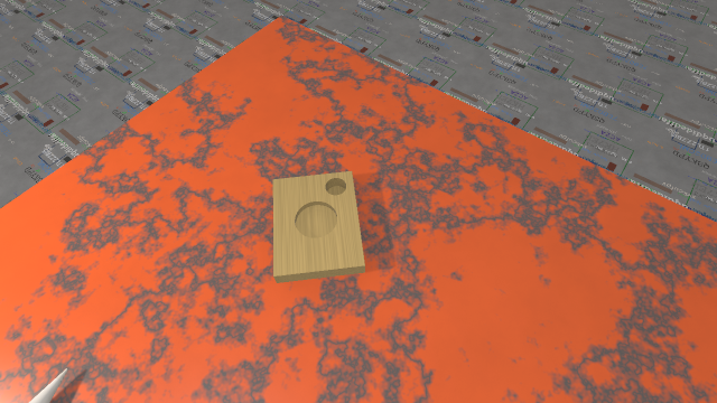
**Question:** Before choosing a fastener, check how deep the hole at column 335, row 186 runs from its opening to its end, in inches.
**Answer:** about 0.5 inches

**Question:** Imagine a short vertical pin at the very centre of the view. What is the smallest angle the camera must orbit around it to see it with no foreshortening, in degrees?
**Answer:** about 57 deg

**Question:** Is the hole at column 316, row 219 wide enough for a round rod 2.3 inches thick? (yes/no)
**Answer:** no

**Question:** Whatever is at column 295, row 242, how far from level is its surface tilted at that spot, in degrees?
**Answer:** about 0 deg

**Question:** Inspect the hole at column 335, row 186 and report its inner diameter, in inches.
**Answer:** about 0.8 inches

